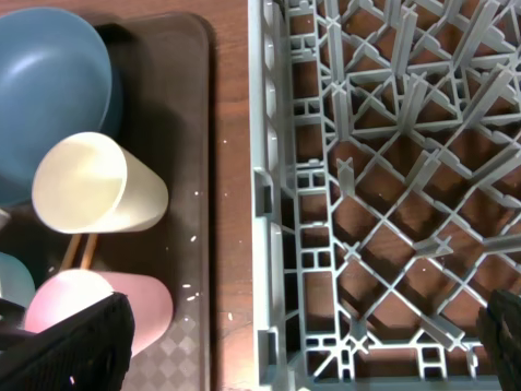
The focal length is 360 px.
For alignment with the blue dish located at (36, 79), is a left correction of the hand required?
Yes
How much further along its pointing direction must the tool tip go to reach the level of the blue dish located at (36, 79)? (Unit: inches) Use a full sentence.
Moving straight along its axis, the tool tip reaches the level of the blue dish located at (36, 79) after 12.5in.
